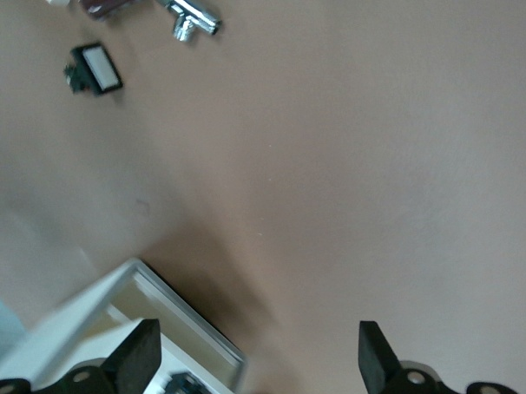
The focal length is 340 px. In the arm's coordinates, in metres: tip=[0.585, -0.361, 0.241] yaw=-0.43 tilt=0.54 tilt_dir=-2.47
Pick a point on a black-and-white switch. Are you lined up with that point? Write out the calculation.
Black-and-white switch: at (94, 68)
Where the gripper would land: (327, 152)
Gap right in the image ≈ -0.249 m
Gap up in the image ≈ 0.084 m
Image right, in the arm's axes = (cos(yaw), sin(yaw)) = (cos(-0.43), sin(-0.43)) = (0.909, -0.417)
Image up, in the arm's axes = (-sin(yaw), cos(yaw)) = (0.417, 0.909)
Move = gap right × image right + gap up × image up = -0.249 × (0.909, -0.417) + 0.084 × (0.417, 0.909) = (-0.191, 0.180) m
Goal = tip + move = (0.585, -0.361) + (-0.191, 0.180) = (0.394, -0.181) m
Length of the move = √((-0.191)² + 0.180²) = 0.262 m
Lined up (within 0.02 m)? 0.262 ≥ 0.02, so no
